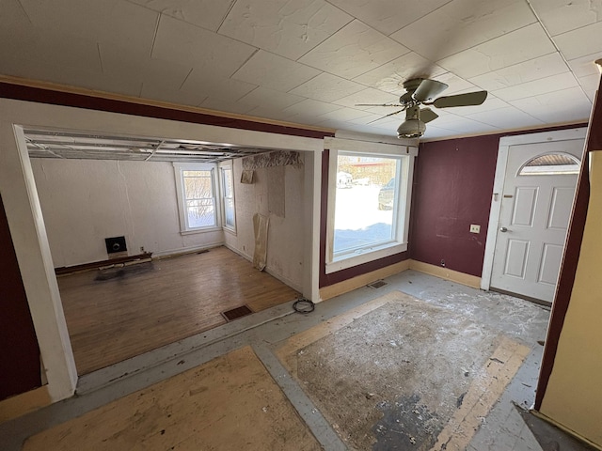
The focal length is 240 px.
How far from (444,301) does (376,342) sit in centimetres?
151

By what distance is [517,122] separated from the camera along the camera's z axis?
287cm

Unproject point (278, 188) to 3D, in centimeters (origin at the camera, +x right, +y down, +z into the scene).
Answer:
(-36, -61, 394)

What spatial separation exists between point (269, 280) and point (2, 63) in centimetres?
359

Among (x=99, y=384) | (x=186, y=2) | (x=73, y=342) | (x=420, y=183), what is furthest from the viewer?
(x=420, y=183)

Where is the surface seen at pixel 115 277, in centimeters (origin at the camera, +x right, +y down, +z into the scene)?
(-341, 96, 439)

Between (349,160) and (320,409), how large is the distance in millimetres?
3195

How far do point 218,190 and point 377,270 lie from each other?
4393 millimetres

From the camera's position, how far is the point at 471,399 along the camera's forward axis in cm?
188

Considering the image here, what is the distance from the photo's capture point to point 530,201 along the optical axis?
3.20 m

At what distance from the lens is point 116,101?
1895mm

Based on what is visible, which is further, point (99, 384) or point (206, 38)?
point (99, 384)

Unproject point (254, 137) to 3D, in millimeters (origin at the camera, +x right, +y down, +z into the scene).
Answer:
(-506, -955, 2598)

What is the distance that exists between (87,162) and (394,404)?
6167 mm

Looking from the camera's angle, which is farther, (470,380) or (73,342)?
(73,342)

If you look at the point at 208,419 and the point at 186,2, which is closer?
the point at 186,2

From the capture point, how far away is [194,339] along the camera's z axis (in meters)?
2.62

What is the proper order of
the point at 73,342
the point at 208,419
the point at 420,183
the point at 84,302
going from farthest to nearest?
the point at 420,183 > the point at 84,302 > the point at 73,342 > the point at 208,419

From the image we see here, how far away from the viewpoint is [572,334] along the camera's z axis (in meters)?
1.59

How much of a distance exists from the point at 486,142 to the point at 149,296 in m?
5.51

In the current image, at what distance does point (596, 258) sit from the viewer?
147 cm

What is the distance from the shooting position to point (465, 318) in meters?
2.99

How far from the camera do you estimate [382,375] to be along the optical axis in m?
2.12
